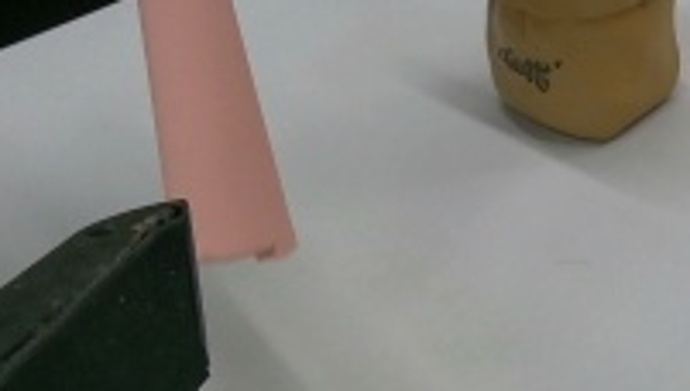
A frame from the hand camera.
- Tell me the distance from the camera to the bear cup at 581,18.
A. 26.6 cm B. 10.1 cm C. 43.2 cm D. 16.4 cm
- A. 26.6 cm
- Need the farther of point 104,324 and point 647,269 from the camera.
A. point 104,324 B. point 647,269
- B. point 647,269
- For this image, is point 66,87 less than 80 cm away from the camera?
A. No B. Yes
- B. Yes
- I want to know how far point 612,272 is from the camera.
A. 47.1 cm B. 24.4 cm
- B. 24.4 cm
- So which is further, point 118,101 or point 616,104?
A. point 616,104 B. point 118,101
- B. point 118,101
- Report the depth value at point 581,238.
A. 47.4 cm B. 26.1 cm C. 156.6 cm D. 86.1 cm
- B. 26.1 cm
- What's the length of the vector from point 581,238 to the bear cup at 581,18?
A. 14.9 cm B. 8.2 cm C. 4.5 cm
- B. 8.2 cm
